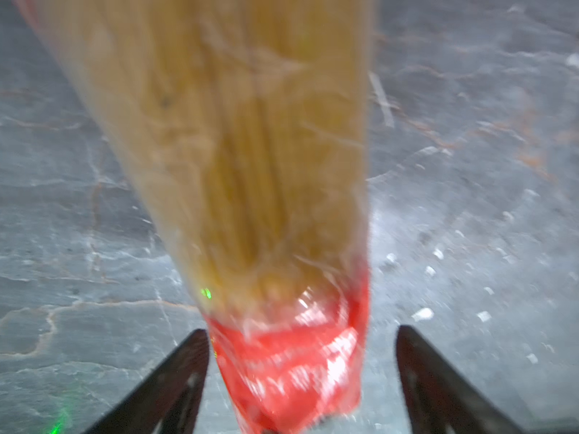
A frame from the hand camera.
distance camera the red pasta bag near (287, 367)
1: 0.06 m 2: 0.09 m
2
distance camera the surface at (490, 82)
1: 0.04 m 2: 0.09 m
2
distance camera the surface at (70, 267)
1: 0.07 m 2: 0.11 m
2
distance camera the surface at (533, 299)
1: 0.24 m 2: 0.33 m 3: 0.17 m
3
